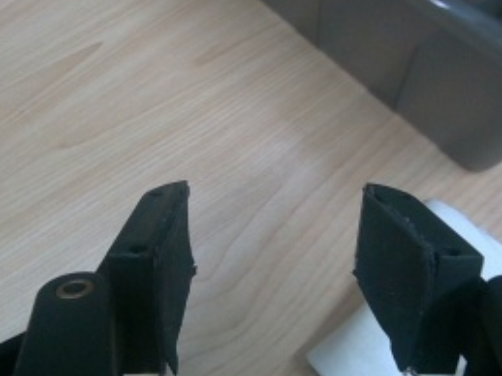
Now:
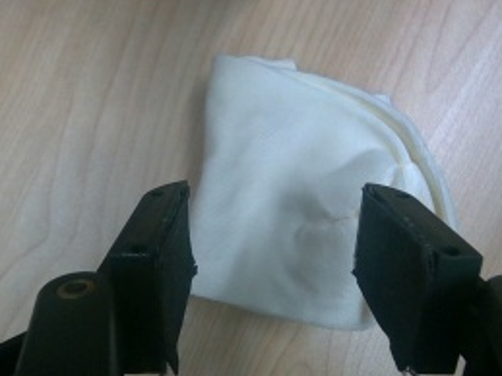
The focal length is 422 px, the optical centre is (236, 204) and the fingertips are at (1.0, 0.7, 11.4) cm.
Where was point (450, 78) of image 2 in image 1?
out of view
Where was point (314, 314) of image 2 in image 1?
out of view
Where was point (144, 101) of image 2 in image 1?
[339, 211]
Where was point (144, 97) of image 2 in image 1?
[340, 208]
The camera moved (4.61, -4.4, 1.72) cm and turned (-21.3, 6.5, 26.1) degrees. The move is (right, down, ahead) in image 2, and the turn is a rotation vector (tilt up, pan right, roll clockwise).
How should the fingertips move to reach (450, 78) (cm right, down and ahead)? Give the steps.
Match in image 1: out of view, so can't triangulate
Estimated depth ≈ 16.9 cm
Right of the camera = (x - centre x) · depth / focal length = (450 - 236) · 16.9 / 422 = 8.6 cm
Down from the camera = (y - centre y) · depth / focal length = (78 - 204) · 16.9 / 422 = -5.0 cm
From the fingertips = (right, down, depth) - fingertips = (8.6, -5.0, 16.9) - (1.0, 0.7, 11.4) = (7.6, -5.7, 5.5) cm
Is that point where the fingertips would close? no
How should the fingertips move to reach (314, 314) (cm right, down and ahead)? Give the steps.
Match in image 1: out of view, so can't triangulate
Estimated depth ≈ 14.9 cm
Right of the camera = (x - centre x) · depth / focal length = (314 - 236) · 14.9 / 422 = 2.8 cm
Down from the camera = (y - centre y) · depth / focal length = (314 - 204) · 14.9 / 422 = 3.9 cm
From the fingertips = (right, down, depth) - fingertips = (2.8, 3.9, 14.9) - (1.0, 0.7, 11.4) = (1.8, 3.2, 3.5) cm
Is that point where the fingertips would close? no
